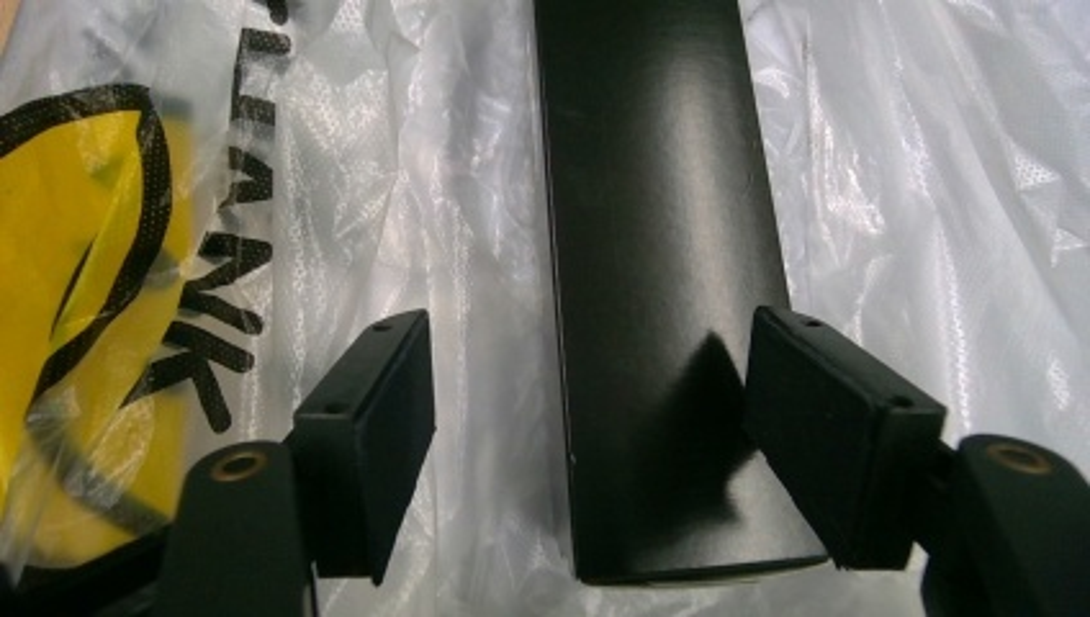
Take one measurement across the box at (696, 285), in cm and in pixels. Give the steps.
Physical span ≈ 4.1 cm
Edge pixels: (556, 296), (784, 279)
Apparent span = √((784 - 556)² + (296 - 279)²) = 229 px
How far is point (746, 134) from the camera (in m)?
0.120
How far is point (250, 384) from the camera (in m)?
0.133
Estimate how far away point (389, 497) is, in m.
0.076
